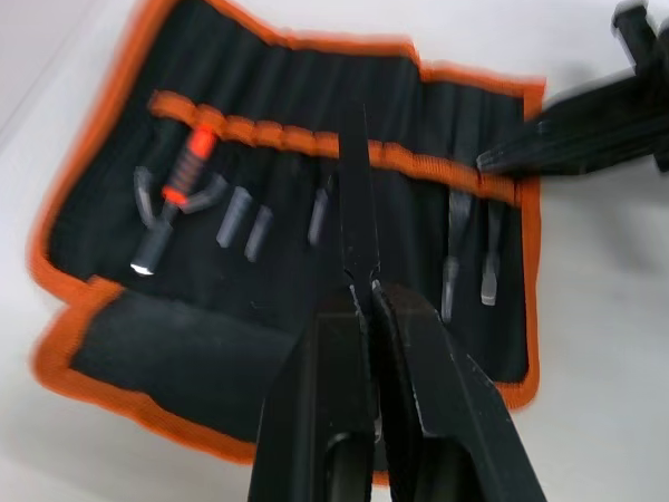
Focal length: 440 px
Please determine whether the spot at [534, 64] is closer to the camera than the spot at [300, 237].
No
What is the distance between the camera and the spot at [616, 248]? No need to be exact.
18 centimeters
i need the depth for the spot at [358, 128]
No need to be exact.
13 centimeters
